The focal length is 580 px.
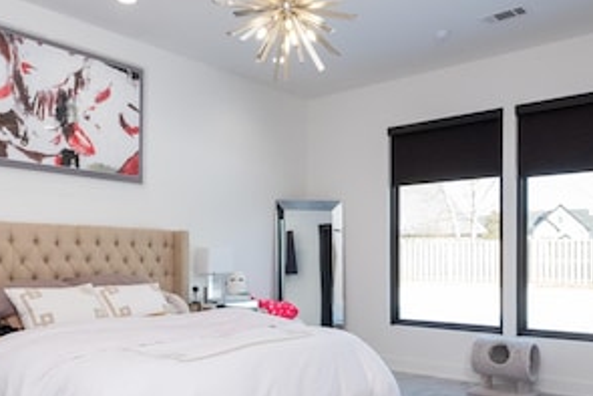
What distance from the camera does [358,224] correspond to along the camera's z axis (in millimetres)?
6410

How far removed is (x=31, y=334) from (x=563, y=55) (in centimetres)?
474

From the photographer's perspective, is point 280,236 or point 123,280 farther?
point 280,236

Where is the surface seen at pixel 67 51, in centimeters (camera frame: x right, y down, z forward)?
(-177, -111, 448)

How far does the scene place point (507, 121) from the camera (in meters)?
5.49

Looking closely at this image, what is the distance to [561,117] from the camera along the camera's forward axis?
5.25m

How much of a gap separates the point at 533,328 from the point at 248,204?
2963mm

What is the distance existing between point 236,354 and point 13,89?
2.68 m

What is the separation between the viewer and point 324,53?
5.54 m

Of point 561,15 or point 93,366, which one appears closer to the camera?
point 93,366

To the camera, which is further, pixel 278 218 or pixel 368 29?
pixel 278 218

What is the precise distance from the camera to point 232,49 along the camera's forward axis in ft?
17.3

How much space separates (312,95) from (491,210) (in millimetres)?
2387

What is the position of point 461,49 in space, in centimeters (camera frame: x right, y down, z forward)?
(144, -129, 537)

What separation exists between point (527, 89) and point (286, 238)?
273 cm

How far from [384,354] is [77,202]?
3.49 metres

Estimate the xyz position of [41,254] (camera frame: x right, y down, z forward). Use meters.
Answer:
(-1.87, 0.42, 4.12)

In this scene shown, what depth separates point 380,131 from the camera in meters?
6.31

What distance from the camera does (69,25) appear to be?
4.54 m

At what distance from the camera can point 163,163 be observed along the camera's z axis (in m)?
5.17

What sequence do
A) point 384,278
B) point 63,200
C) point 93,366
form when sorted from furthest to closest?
point 384,278 > point 63,200 > point 93,366

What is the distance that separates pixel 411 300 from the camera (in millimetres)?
6124

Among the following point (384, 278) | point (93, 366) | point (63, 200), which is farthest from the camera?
point (384, 278)
